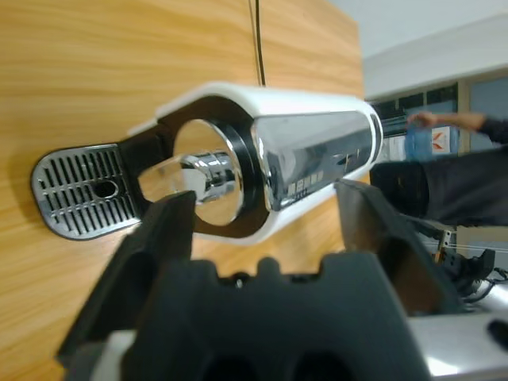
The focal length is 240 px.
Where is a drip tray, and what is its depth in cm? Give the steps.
Pixel: (80, 186)
Edge pixels: (68, 148), (96, 236)
Size in pixels = √((96 − 68)² + (236 − 148)²) = 92 px
Physical size ≈ 8.2 cm
Depth = focal length × physical size ÷ size in pixels = 240 × 8.2 ÷ 92 = 21.4 cm
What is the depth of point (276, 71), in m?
0.47
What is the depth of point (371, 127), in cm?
21.8
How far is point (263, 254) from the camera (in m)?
0.45
